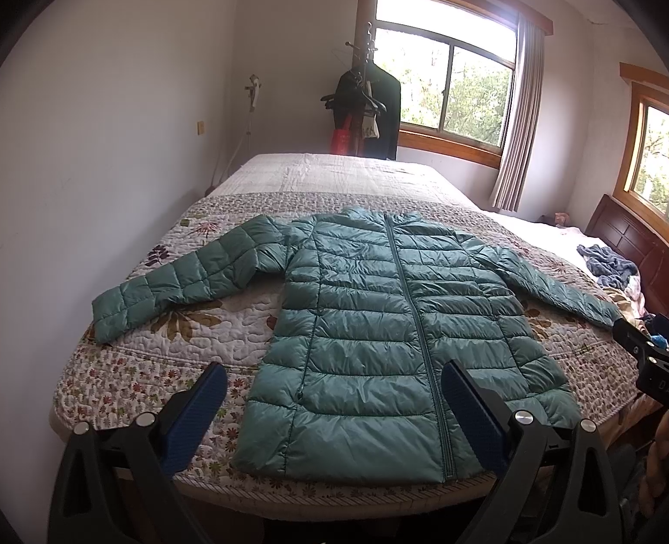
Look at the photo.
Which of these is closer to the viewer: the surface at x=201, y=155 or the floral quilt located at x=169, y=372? the floral quilt located at x=169, y=372
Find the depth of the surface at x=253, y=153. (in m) The camera is 2.124 m from the surface at x=253, y=153.
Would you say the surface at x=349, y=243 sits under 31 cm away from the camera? Nope.
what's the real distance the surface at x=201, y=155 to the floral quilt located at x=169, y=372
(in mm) Estimated: 1728 mm.
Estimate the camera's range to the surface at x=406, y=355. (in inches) 12.4 in, roughly.
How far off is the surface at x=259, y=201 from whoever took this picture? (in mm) 743 mm, roughly.
